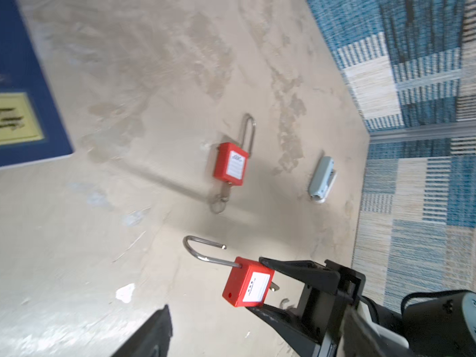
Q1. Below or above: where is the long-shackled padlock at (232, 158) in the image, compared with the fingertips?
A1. In the image, the long-shackled padlock at (232, 158) is above the fingertips.

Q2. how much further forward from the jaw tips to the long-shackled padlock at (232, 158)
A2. 22.3 centimeters ahead.

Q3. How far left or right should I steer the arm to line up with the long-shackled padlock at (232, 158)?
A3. Roughly 2.8 centimeters to the left.

